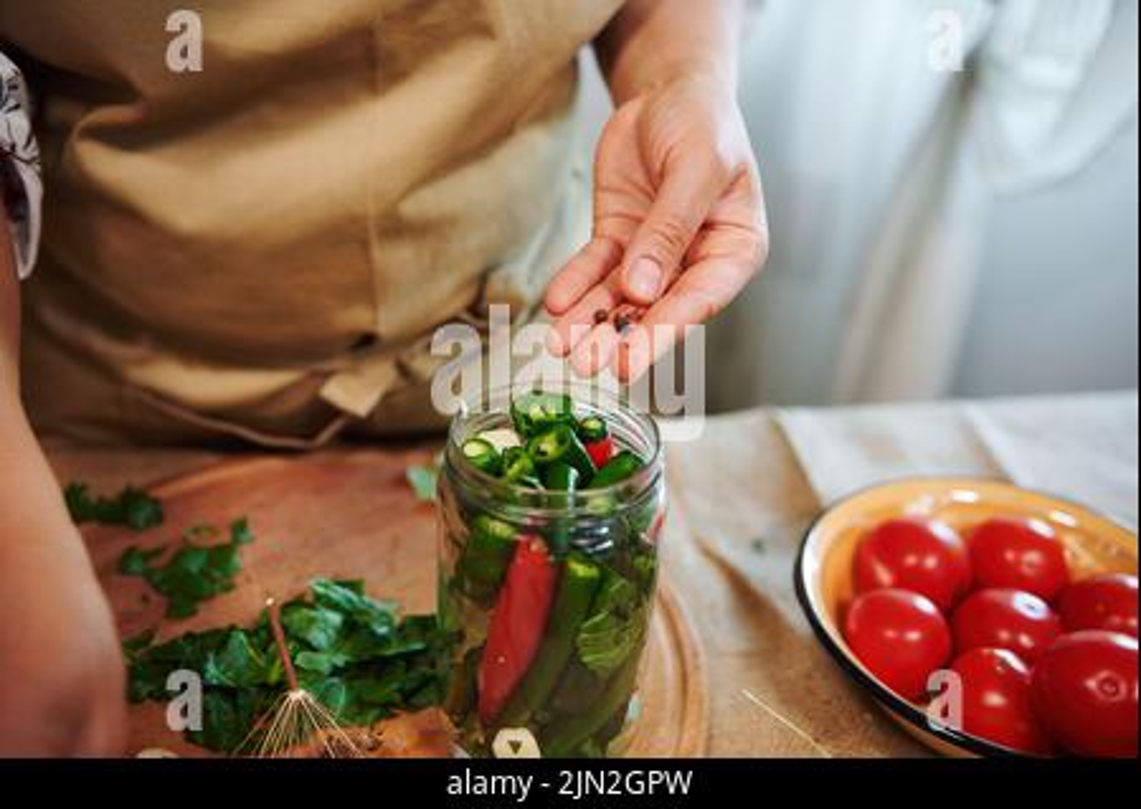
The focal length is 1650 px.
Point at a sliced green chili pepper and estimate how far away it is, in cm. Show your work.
Pixel: (556, 640)
Edges: (515, 726), (589, 561)
Span in pixels = sqrt((589 - 515)^2 + (726 - 561)^2) = 181 px
Actual span: about 6.9 cm
Depth = focal length * actual span / span in pixels = 1650 * 6.9 / 181 = 62.9 cm
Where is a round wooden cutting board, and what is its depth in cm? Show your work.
Pixel: (353, 546)
Edges: (84, 531), (703, 668)
Span in pixels = sqrt((703 - 84)^2 + (668 - 531)^2) = 634 px
Actual span: about 30.7 cm
Depth = focal length * actual span / span in pixels = 1650 * 30.7 / 634 = 79.9 cm
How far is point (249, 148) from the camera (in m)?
0.740
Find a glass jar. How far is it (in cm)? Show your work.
Pixel: (548, 592)
Edges: (533, 754), (561, 389)
Span in pixels = sqrt((561 - 533)^2 + (754 - 389)^2) = 366 px
Actual span: about 14.3 cm
Depth = focal length * actual span / span in pixels = 1650 * 14.3 / 366 = 64.5 cm
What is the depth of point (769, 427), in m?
0.945
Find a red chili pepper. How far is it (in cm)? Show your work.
Pixel: (515, 625)
Edges: (485, 724), (541, 541)
Span in pixels = sqrt((541 - 485)^2 + (724 - 541)^2) = 191 px
Actual span: about 7.3 cm
Depth = focal length * actual span / span in pixels = 1650 * 7.3 / 191 = 63.1 cm
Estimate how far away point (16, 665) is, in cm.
51.7
